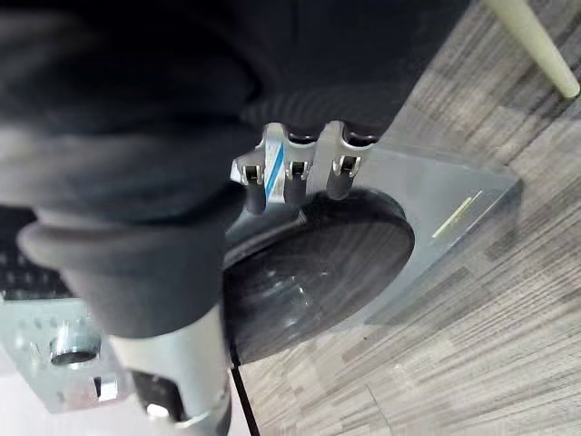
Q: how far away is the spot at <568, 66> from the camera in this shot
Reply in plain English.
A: About 44.7 centimetres.
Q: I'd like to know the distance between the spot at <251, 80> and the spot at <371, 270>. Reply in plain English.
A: The distance is about 39.7 centimetres.
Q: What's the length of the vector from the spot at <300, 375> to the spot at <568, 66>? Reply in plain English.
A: I'd say 132.5 centimetres.
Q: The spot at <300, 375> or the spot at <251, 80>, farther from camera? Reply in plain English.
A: The spot at <300, 375>, I'd say.
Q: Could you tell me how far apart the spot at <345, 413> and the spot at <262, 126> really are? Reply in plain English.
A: They're about 120.9 centimetres apart.
